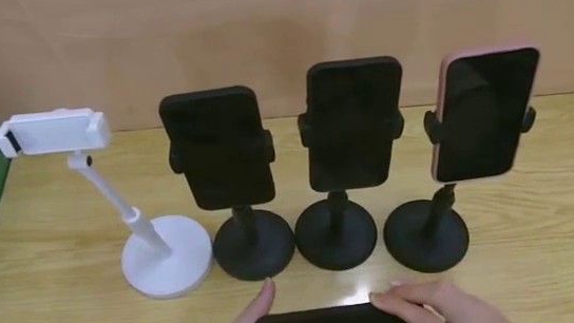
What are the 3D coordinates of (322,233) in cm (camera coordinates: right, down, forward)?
(5.0, 10.9, 69.4)

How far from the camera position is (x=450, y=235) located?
68.0 cm

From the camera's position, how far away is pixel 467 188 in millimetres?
745

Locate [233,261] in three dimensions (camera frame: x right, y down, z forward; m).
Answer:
(-0.074, 0.153, 0.695)

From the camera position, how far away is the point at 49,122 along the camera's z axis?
0.39 m

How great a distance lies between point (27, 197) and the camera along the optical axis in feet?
2.55

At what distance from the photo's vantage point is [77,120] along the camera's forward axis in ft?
1.27

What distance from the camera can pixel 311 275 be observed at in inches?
26.54

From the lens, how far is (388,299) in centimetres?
39.9

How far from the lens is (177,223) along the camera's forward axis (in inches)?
27.69

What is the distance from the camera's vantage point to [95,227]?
74.2 cm
